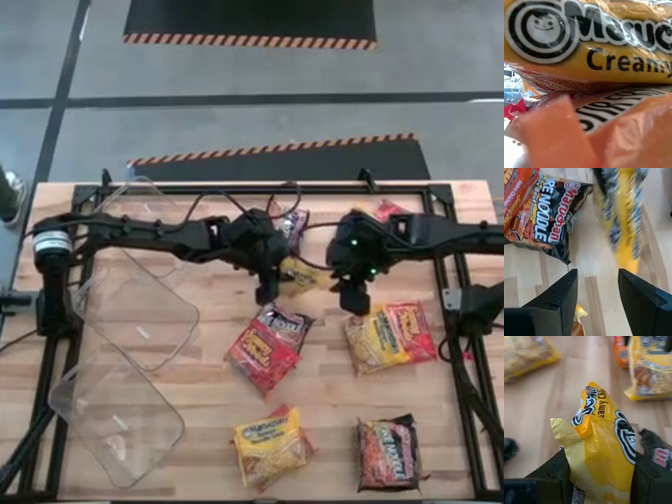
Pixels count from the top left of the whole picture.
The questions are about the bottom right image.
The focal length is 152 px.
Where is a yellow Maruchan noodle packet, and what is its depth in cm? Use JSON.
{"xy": [601, 437], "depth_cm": 7.5}
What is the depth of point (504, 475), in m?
0.18
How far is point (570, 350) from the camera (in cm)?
29.8
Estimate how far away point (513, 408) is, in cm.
22.2
